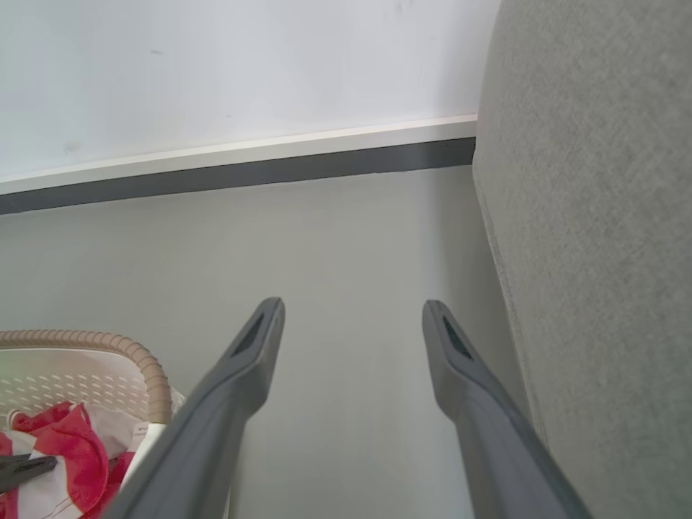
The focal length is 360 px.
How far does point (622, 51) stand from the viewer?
113mm

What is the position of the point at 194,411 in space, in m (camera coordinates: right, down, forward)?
(-0.030, 0.030, 0.067)

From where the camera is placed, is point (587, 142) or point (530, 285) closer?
point (587, 142)

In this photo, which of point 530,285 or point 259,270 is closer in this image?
point 530,285

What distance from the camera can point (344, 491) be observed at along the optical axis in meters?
0.27

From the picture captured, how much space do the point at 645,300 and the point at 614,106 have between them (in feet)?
0.21

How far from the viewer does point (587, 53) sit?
13.0 cm

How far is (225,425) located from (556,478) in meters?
0.06

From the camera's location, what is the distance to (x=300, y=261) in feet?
1.39

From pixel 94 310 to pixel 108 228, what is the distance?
14.3 cm

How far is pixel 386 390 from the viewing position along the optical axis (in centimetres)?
31.4

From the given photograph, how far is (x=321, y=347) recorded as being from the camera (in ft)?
1.15

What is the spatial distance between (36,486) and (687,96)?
0.40 metres

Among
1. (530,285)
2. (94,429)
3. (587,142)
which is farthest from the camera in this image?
(94,429)

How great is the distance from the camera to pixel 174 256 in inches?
17.92

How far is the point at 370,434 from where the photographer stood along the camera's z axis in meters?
0.29

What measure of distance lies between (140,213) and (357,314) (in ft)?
1.19

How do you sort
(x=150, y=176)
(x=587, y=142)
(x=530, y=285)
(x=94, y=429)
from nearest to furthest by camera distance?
(x=587, y=142) → (x=530, y=285) → (x=94, y=429) → (x=150, y=176)

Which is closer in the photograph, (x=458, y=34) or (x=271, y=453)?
(x=271, y=453)

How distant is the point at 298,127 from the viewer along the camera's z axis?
468 mm

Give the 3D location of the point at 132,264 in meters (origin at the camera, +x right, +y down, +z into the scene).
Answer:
(-0.276, 0.007, 0.455)

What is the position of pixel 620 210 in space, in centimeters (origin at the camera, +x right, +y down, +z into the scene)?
(8.8, -1.6, 10.8)

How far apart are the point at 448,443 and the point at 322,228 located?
285 millimetres
